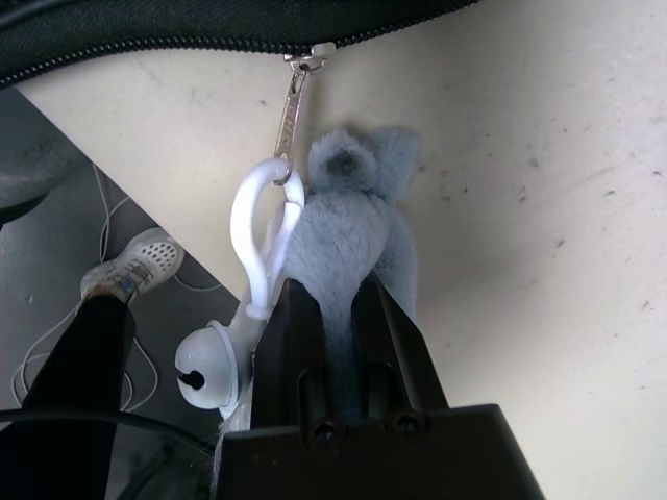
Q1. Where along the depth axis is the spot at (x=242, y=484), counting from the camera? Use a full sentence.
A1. Along the camera's viewing axis, the spot at (x=242, y=484) is 2.4 inches out.

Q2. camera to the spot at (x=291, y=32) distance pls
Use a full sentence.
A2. The distance between the lens and the spot at (x=291, y=32) is 4.7 inches.

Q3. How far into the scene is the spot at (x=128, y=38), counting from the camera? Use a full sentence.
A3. The spot at (x=128, y=38) is at a depth of 4.7 inches.

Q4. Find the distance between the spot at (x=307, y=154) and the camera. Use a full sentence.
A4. The depth of the spot at (x=307, y=154) is 5.4 inches.

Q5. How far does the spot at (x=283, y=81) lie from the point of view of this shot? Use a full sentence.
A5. Measured from the camera, the spot at (x=283, y=81) is 5.2 inches away.

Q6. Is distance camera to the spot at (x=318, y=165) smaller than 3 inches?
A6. no

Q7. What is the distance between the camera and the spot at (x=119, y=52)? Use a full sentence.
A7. In camera coordinates, the spot at (x=119, y=52) has a depth of 4.9 inches.

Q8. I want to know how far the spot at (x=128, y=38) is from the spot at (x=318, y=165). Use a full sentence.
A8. The distance of the spot at (x=128, y=38) from the spot at (x=318, y=165) is about 2.6 inches.

